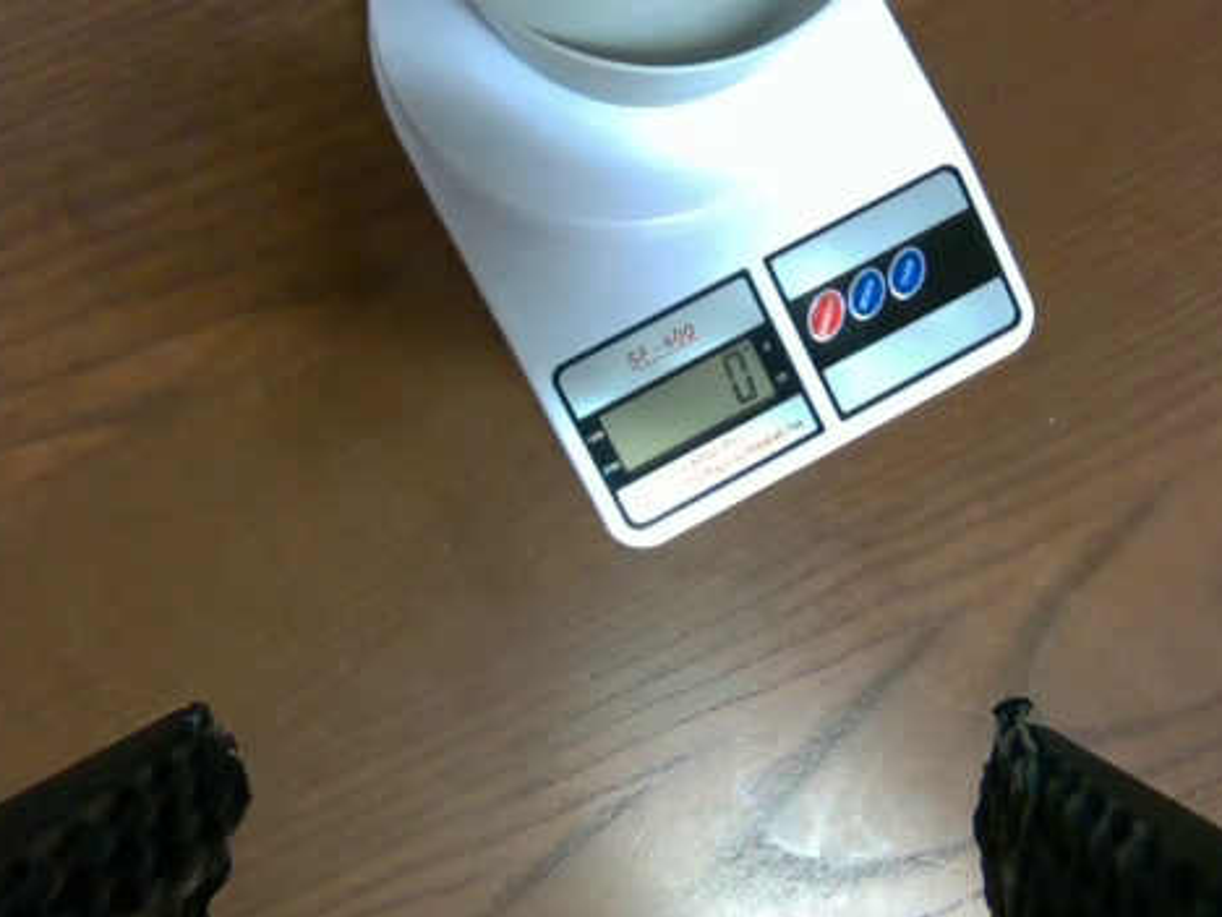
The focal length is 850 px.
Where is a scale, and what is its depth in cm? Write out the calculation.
Position in the image: (735, 252)
Opposite edges: (480, 291), (916, 60)
Span in the image = sqrt((916 - 480)**2 + (291 - 60)**2) = 493 px
Real span ~ 15.2 cm
Distance = focal length * real span / span in the image = 850 * 15.2 / 493 = 26.2 cm
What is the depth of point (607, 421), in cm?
25.5
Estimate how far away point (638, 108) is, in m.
0.236
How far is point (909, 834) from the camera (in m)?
0.275
